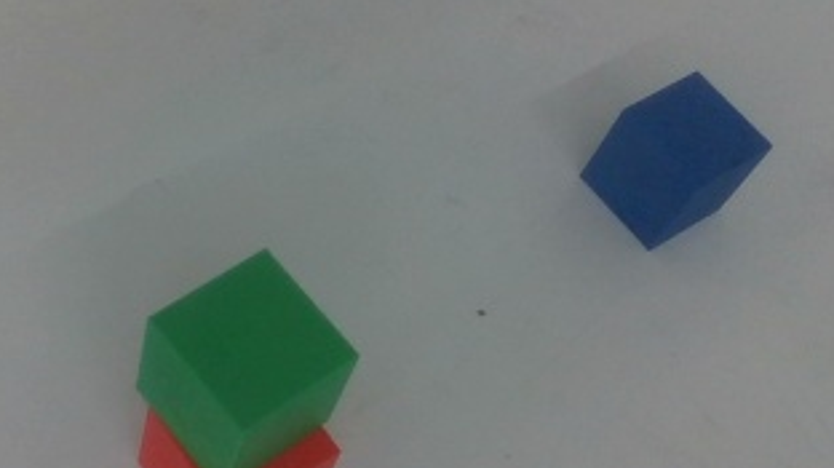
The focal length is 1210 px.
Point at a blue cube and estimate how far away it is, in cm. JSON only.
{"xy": [685, 148], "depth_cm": 53.9}
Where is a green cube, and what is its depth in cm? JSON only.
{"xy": [249, 357], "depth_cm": 38.1}
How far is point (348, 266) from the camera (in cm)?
54.5
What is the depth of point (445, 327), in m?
0.534
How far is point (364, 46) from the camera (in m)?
0.620
